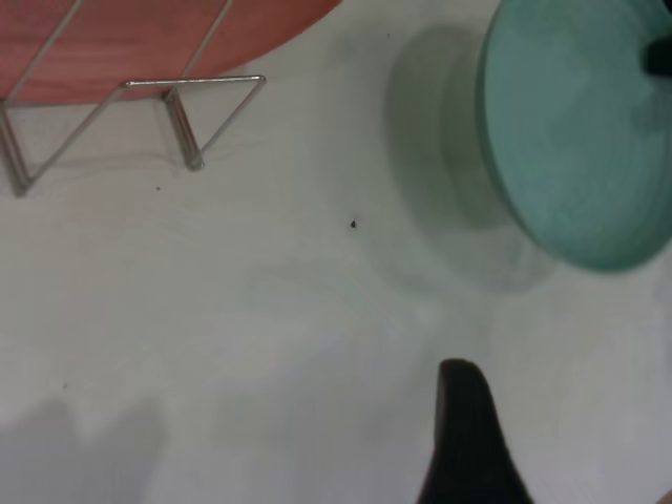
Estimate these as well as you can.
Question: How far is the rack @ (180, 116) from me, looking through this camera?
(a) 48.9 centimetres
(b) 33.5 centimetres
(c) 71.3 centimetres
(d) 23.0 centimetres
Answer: (b) 33.5 centimetres

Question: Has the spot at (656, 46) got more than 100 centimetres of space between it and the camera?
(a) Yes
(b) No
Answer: (b) No

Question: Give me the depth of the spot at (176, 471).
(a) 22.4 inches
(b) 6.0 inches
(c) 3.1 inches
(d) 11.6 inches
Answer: (d) 11.6 inches

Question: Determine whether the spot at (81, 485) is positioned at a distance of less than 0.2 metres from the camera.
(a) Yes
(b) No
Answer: (b) No

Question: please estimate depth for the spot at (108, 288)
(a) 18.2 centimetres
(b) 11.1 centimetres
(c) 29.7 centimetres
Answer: (c) 29.7 centimetres

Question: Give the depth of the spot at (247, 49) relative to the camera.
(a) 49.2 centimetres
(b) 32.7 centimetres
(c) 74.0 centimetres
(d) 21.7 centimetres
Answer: (b) 32.7 centimetres

